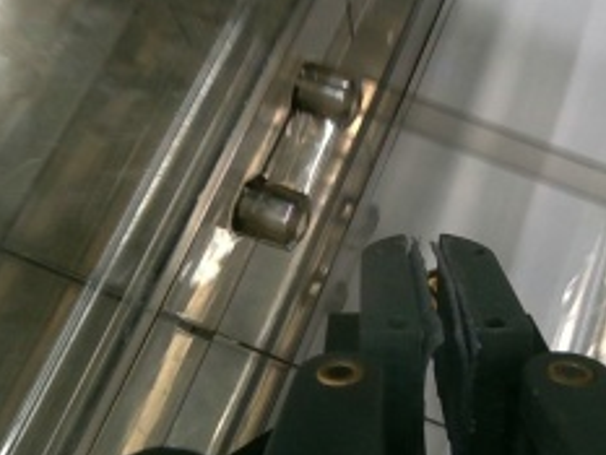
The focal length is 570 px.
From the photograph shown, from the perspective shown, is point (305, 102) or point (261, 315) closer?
point (305, 102)

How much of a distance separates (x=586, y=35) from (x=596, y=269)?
0.086m

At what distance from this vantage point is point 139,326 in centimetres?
8.4

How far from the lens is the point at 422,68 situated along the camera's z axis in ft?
0.641

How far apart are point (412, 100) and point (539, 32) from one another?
5.4 centimetres

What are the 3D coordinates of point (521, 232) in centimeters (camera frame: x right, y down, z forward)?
(7.0, 0.2, 17.4)

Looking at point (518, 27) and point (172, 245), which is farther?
point (518, 27)

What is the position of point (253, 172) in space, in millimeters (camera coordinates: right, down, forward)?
(-9, -10, 105)

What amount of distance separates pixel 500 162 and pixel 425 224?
33 mm

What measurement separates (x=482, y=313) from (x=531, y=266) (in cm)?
10.6

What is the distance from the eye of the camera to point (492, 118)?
0.614 ft

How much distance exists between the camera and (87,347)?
81 mm

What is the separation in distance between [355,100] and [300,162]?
1.6 cm

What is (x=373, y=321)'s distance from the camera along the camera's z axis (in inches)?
3.02

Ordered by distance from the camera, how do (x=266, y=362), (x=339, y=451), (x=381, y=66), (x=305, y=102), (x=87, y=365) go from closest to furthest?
(x=339, y=451) < (x=87, y=365) < (x=305, y=102) < (x=266, y=362) < (x=381, y=66)

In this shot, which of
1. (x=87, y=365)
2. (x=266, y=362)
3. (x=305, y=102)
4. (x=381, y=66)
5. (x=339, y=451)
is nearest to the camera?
(x=339, y=451)

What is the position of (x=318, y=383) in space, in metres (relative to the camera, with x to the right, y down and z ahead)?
(0.002, 0.019, 0.069)

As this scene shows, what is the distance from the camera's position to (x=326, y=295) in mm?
176

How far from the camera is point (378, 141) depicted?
0.189 meters

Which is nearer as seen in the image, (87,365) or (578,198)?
(87,365)

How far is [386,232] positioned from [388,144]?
0.101ft

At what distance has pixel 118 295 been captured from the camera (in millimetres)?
83

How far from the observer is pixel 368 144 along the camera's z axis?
18.9 centimetres
